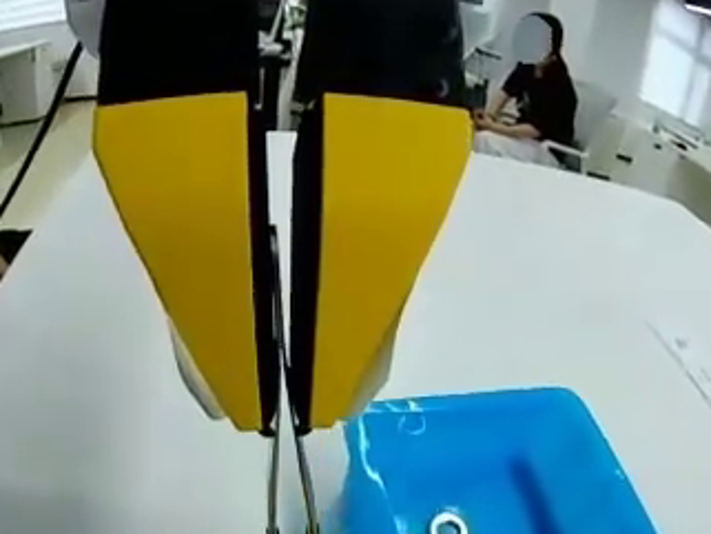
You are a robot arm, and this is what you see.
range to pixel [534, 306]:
37.5 cm
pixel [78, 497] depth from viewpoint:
16.5 cm
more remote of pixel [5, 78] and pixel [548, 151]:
pixel [5, 78]
